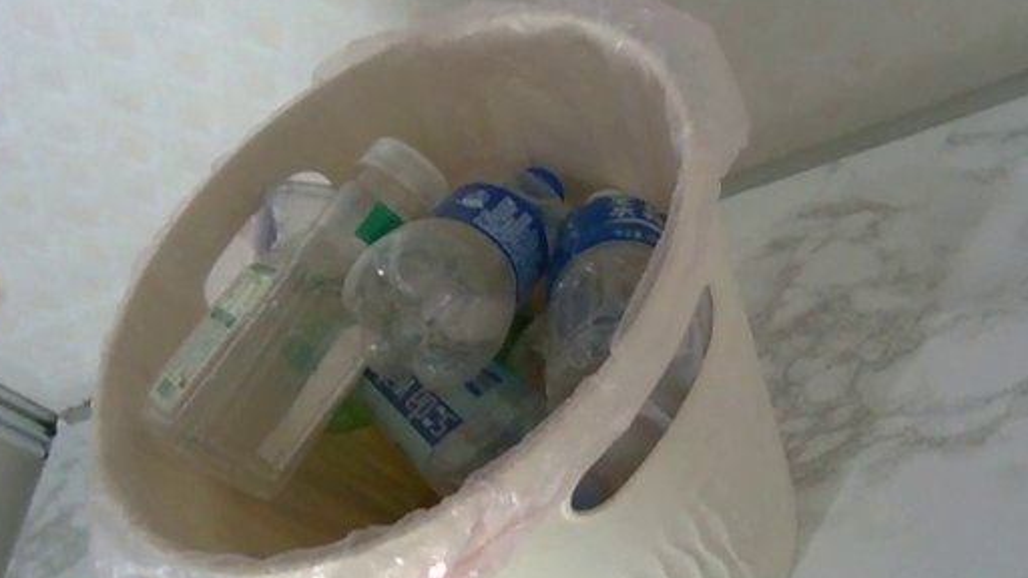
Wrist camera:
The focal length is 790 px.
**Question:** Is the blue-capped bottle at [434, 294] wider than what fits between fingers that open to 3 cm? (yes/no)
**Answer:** Yes.

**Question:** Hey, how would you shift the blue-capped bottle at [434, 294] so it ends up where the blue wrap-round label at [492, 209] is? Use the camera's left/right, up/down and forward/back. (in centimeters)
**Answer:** Right by 1.8 cm / up by 3.9 cm / forward by 3.3 cm.

